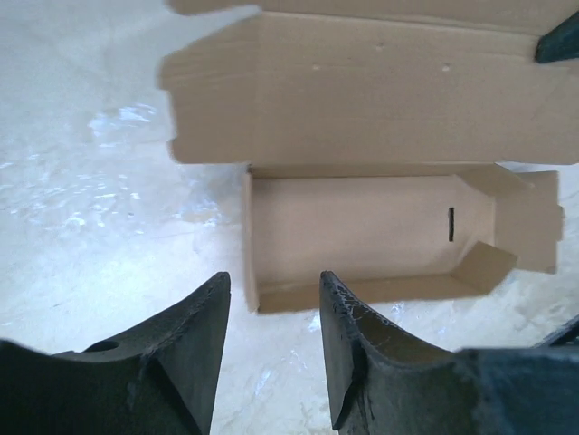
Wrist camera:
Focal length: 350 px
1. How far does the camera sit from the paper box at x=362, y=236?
29.6 centimetres
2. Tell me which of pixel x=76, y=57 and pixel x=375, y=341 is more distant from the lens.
Pixel x=76, y=57
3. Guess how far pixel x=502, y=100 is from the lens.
19.7 centimetres
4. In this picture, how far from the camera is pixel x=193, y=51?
15.7 centimetres
